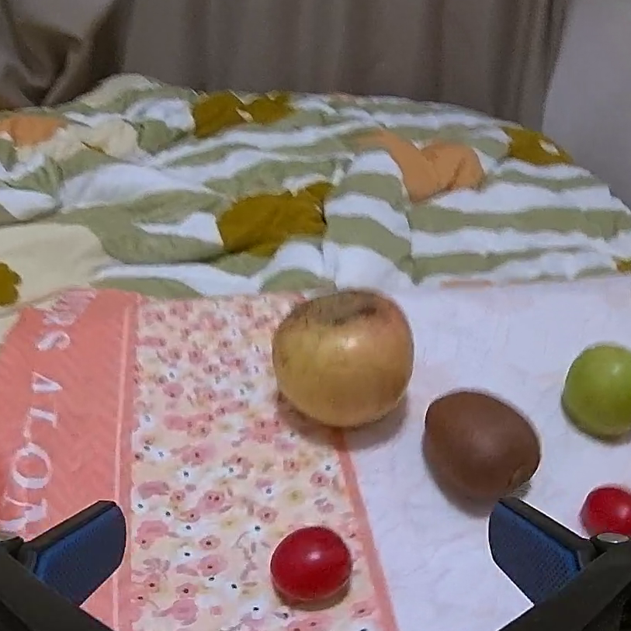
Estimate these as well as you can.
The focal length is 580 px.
Looking at the green apple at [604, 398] and the cherry tomato at [311, 563], the one that is larger in real life is the green apple.
The cherry tomato at [311, 563], compared to the brown kiwi, appears on the left side in the image.
To place the brown kiwi at the green apple, the robot would have to move it horizontally to the right in the image.
Toward the cherry tomato at [311, 563], the green apple must move in the image in this vertical direction: down.
Along the image's vertical axis, the cherry tomato at [311, 563] is displaced from the brown kiwi in this direction: down.
